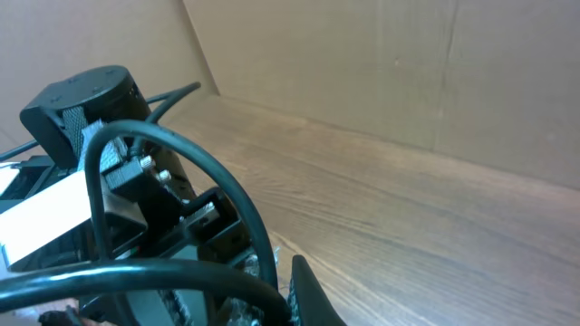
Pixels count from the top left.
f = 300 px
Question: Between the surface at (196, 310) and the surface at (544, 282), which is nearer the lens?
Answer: The surface at (196, 310)

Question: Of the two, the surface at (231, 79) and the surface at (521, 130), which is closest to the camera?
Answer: The surface at (521, 130)

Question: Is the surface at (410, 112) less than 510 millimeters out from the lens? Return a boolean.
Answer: False

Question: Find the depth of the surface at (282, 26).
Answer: 774 millimeters

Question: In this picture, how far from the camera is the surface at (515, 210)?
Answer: 560 millimeters

